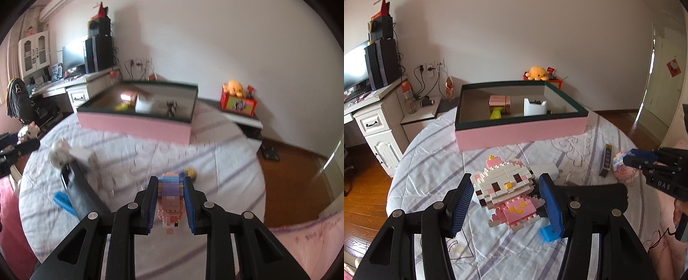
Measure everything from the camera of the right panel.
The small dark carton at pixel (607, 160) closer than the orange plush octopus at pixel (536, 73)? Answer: yes
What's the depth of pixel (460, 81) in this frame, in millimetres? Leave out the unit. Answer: 1201
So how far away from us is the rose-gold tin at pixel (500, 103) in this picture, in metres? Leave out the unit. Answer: 0.346
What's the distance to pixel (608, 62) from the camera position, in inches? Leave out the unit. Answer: 58.8
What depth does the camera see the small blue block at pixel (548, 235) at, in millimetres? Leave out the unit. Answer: 145
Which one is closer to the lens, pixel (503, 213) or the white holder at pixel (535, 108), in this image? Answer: pixel (503, 213)
